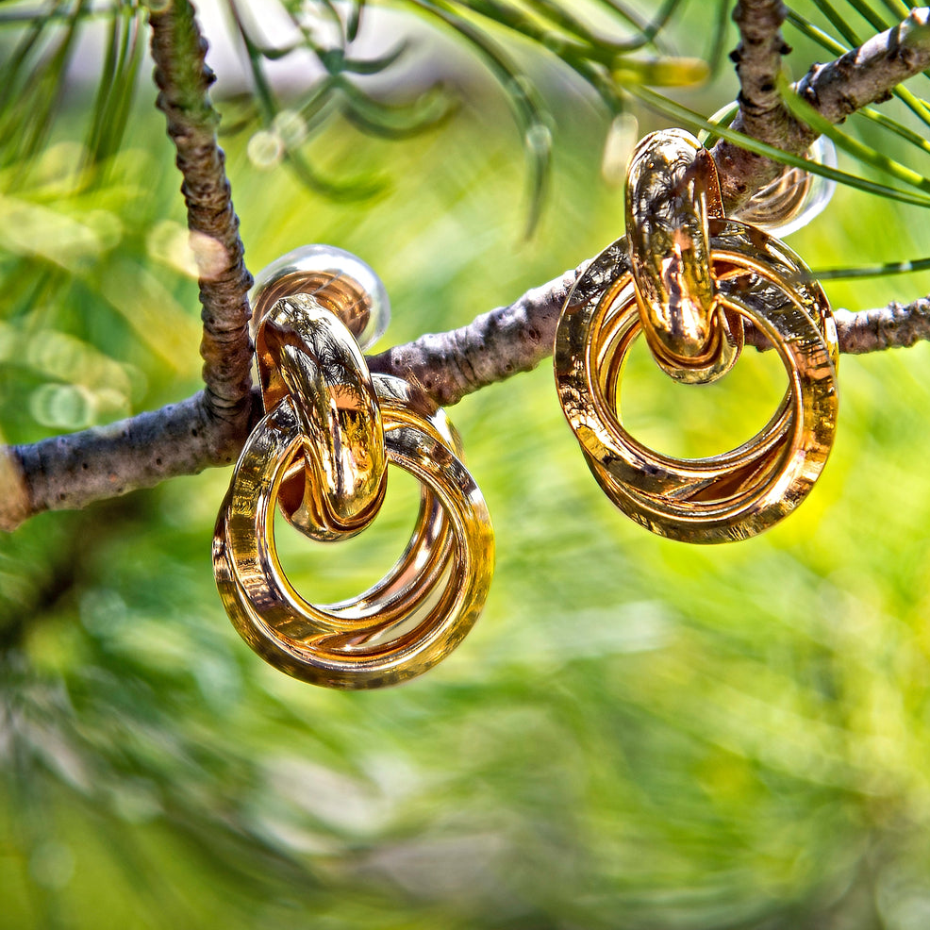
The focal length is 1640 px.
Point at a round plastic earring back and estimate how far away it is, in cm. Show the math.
Location: (327, 289)
Opposite edges: (260, 270), (390, 307)
Apparent size = √((390 − 260)² + (307 − 270)²) = 135 px
Real size ≈ 1.3 cm
Distance from the camera = focal length × real size ÷ apparent size = 1640 × 1.3 ÷ 135 = 15.8 cm
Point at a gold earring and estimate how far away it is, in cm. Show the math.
Location: (345, 488)
Opposite edges: (307, 250), (375, 685)
Apparent size = √((375 − 307)² + (685 − 250)²) = 440 px
Real size ≈ 3.9 cm
Distance from the camera = focal length × real size ÷ apparent size = 1640 × 3.9 ÷ 440 = 14.5 cm
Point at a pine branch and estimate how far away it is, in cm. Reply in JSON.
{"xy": [189, 138], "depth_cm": 13.9}
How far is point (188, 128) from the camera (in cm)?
13.9
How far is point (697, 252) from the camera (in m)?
0.135
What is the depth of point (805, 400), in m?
0.142
